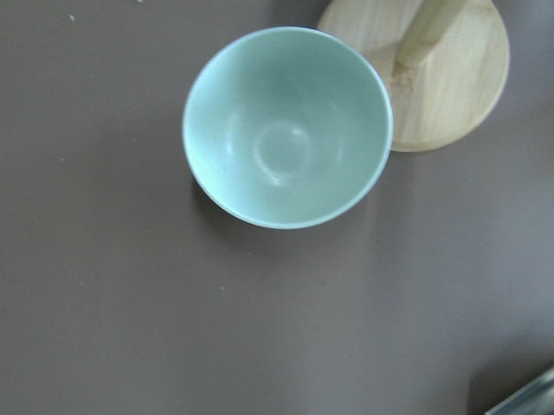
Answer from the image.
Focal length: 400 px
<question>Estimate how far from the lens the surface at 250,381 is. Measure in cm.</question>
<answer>The surface at 250,381 sits about 30.1 cm away.</answer>
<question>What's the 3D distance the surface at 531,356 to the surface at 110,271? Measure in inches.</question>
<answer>Just about 12.8 in.</answer>
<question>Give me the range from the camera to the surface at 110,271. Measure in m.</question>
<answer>The camera is 0.312 m from the surface at 110,271.</answer>
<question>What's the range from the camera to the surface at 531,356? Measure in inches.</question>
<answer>It's 11.6 in away.</answer>
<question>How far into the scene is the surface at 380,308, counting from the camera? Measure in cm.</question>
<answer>Somewhere near 30.3 cm.</answer>
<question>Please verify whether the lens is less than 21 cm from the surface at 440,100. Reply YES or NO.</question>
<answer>NO</answer>
